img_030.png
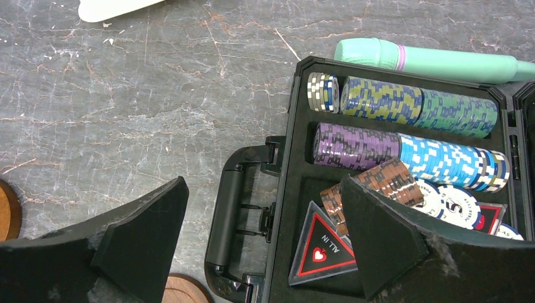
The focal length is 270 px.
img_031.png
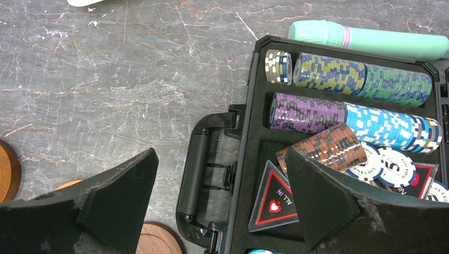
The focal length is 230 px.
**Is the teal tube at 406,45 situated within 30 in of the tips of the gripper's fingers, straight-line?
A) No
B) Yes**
B

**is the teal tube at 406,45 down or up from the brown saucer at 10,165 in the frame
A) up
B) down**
A

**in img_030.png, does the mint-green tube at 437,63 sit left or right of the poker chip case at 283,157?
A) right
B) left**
A

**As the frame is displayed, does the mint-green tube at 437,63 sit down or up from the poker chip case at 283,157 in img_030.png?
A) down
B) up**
B

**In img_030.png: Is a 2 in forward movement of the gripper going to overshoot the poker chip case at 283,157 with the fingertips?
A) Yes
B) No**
B

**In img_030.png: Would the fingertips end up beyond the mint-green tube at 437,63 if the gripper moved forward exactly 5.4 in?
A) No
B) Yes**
A

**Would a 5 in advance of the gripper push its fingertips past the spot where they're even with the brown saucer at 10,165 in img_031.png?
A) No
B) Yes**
B

